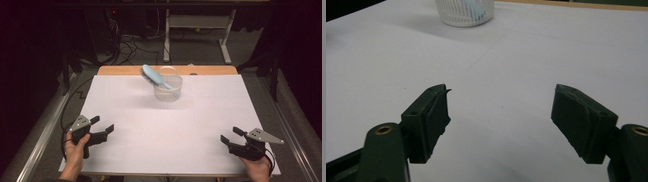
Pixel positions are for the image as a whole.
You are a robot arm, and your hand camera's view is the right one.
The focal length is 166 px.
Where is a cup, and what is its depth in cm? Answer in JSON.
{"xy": [464, 11], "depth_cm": 31.1}
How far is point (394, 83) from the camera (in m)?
0.231
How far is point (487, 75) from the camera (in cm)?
22.4
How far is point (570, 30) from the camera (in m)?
0.291
